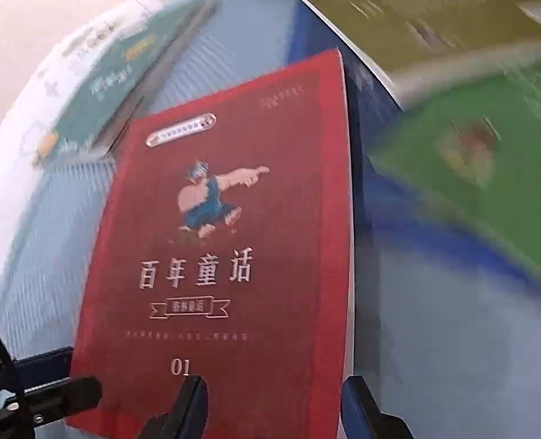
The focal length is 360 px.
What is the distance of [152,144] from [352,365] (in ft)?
0.63

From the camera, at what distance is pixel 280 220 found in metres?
0.16

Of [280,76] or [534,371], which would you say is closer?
[534,371]

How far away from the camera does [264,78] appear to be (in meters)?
0.22

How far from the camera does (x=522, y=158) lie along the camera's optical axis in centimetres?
12.6

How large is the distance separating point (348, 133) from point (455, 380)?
120 millimetres

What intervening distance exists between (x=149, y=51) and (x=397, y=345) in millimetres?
342

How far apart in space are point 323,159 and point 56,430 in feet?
0.74

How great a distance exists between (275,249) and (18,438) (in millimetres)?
151

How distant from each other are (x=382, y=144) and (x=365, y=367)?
10.0cm

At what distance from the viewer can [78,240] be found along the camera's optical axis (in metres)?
0.23

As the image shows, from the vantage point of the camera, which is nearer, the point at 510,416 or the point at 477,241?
the point at 510,416

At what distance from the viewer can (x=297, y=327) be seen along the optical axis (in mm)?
136

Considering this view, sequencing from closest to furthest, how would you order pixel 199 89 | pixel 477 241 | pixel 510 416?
pixel 510 416
pixel 477 241
pixel 199 89

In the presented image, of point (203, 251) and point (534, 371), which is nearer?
point (534, 371)

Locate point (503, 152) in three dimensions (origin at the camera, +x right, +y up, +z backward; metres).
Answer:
(0.100, 0.034, -0.130)

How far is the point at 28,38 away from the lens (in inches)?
38.29

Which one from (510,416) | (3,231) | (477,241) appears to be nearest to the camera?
(510,416)

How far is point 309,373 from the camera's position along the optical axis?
0.410 ft

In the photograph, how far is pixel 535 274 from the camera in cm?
10.6

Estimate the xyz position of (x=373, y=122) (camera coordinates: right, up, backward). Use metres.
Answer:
(0.051, 0.051, -0.173)

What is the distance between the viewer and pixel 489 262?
0.417 feet

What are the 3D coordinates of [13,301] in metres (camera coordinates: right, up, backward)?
(-0.221, -0.058, -0.244)
